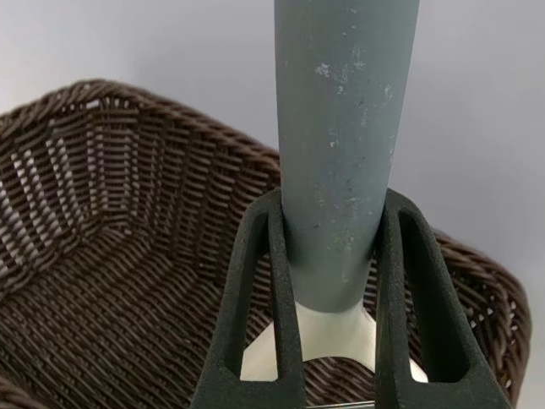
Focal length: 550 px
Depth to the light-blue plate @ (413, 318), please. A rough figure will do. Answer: The camera can't see the light-blue plate from here.
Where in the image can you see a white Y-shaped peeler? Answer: (340, 78)
